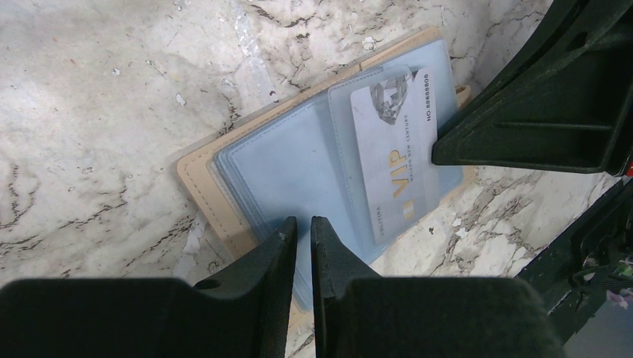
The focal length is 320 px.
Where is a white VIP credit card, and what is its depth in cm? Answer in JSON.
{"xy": [394, 104], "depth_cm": 16.3}
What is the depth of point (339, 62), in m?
0.163
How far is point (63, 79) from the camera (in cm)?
11.2
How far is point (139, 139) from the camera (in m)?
0.126
